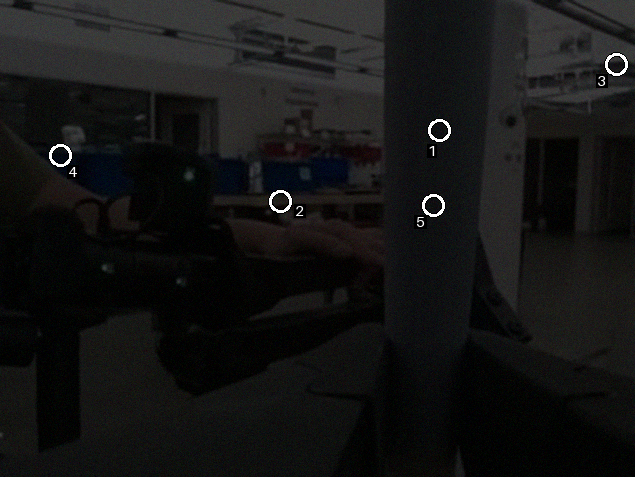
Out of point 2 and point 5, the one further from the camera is point 2.
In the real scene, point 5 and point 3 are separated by 614 centimeters, point to point.
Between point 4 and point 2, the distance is 118 centimeters.
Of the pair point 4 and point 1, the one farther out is point 4.
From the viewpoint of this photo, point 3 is 540 centimeters away.
